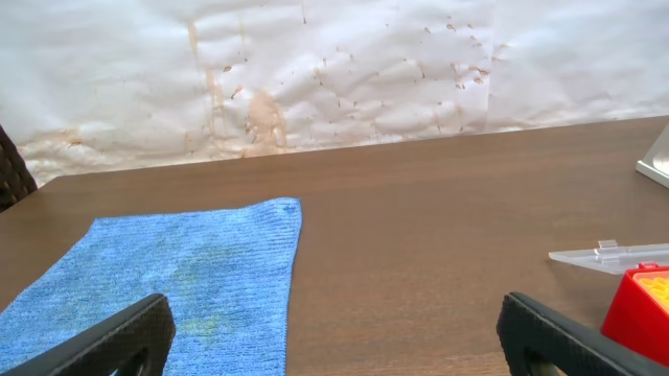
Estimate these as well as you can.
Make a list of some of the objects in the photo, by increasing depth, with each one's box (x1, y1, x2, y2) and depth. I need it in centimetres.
- red plastic container: [601, 264, 669, 367], 21.8 cm
- clear plastic lid: [549, 240, 669, 275], 31.6 cm
- blue cloth towel: [0, 198, 302, 375], 35.2 cm
- silver metal object: [636, 125, 669, 188], 42.3 cm
- stained white sheet: [0, 0, 493, 183], 56.8 cm

